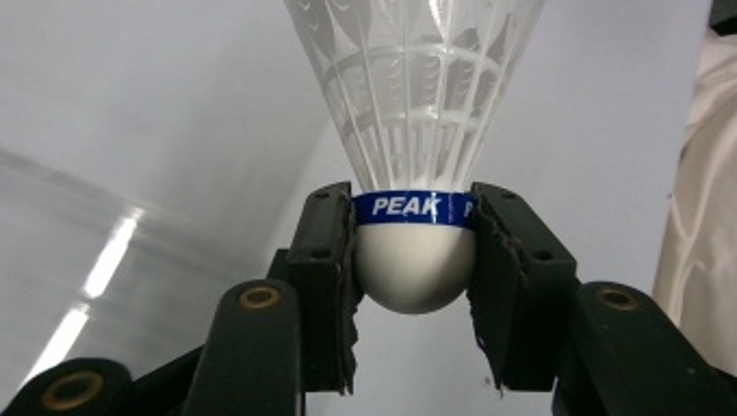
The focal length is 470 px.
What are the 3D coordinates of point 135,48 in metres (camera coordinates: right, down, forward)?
(-0.118, -0.081, 0.237)

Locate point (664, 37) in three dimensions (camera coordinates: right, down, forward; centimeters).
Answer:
(18.8, -10.8, 29.8)

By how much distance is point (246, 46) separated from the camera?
0.25 m

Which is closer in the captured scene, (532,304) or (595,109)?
(532,304)

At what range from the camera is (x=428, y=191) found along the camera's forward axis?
0.09 meters

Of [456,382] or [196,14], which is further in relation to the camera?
[196,14]

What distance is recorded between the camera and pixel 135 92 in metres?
0.23

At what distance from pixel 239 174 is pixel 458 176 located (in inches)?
6.26

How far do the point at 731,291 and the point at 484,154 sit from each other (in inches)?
6.45

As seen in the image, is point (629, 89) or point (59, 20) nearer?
point (59, 20)

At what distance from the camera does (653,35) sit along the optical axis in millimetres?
296

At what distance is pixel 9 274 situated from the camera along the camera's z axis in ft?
0.67

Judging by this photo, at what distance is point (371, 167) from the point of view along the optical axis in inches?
3.73

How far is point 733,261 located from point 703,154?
0.246ft

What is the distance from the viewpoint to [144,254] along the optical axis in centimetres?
21.4

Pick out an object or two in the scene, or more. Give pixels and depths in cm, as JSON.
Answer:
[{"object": "shuttlecock", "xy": [417, 111], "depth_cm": 9.0}]

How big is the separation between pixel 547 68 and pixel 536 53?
11mm

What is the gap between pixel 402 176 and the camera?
0.304ft
